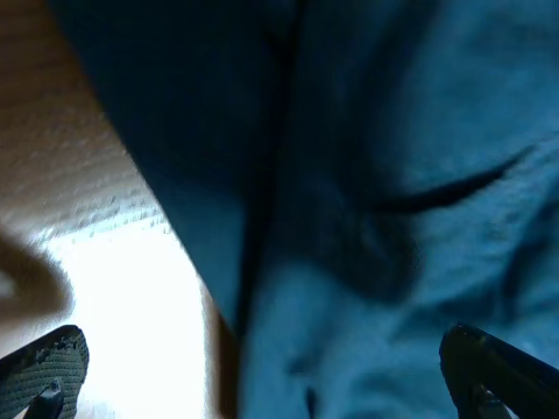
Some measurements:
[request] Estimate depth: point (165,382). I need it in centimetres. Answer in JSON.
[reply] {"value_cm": 13.0}
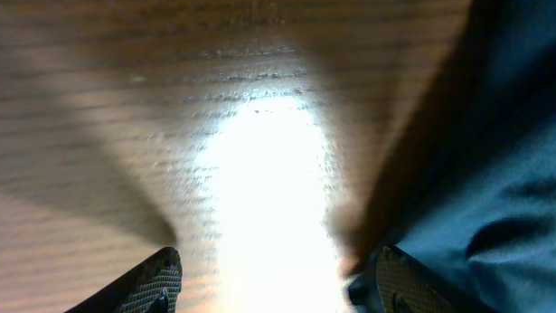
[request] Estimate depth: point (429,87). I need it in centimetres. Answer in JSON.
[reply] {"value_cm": 7.3}
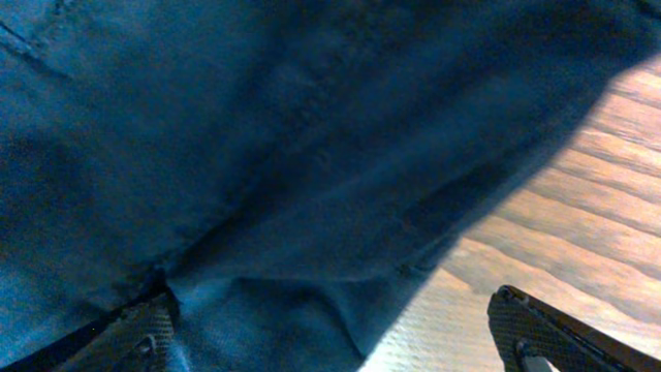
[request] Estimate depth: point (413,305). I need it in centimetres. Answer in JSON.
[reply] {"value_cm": 13.6}
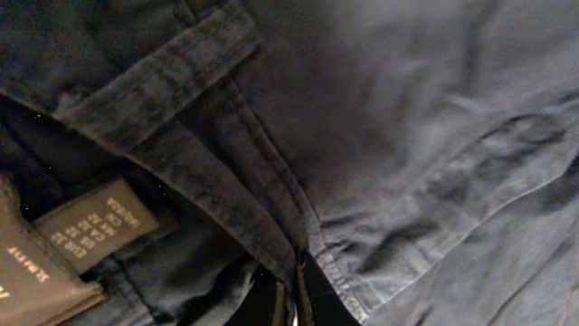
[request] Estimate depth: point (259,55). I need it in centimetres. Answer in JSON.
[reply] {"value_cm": 8.9}
